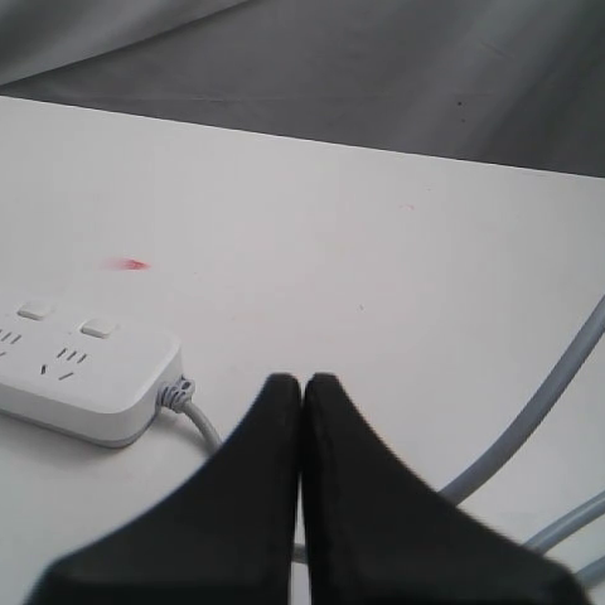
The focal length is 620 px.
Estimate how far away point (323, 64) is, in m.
1.185
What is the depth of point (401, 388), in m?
0.380
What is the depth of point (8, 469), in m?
0.314
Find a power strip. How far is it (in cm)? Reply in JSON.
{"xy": [77, 372], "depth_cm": 33.0}
